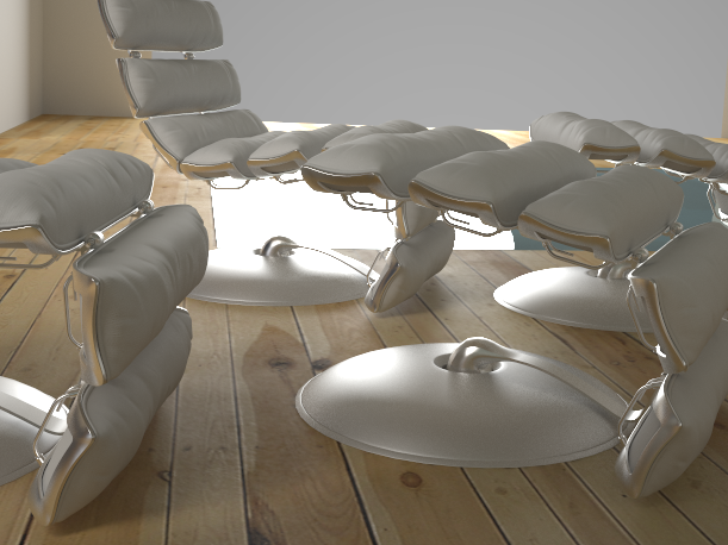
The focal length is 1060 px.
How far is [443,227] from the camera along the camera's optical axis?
265 cm

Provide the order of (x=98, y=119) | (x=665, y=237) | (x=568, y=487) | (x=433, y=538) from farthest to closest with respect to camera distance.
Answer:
1. (x=98, y=119)
2. (x=665, y=237)
3. (x=568, y=487)
4. (x=433, y=538)

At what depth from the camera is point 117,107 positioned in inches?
304

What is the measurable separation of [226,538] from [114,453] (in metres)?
0.16

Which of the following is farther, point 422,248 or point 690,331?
point 422,248

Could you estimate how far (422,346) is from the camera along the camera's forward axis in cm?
185

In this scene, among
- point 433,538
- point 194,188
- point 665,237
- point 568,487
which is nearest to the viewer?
point 433,538

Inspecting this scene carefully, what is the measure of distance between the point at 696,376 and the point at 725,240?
268 millimetres

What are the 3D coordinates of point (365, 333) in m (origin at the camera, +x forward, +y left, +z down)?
(2.13, 0.00, 0.12)

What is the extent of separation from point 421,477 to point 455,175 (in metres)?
0.41

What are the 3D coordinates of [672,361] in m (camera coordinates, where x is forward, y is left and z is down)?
(1.29, -0.38, 0.11)

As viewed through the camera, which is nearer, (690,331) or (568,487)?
(690,331)

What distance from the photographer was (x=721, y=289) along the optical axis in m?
1.43

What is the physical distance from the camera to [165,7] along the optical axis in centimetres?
246

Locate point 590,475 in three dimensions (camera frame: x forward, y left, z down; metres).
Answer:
(1.45, -0.31, 0.28)

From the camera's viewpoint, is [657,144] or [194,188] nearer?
[657,144]

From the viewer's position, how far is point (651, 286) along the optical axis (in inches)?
50.5

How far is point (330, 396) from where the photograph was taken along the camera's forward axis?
165 cm

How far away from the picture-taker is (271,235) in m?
3.19

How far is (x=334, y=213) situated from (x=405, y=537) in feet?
8.03

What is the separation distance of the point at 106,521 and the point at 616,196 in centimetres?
76

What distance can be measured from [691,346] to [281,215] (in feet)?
7.80

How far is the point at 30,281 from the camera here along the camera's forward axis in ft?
8.16
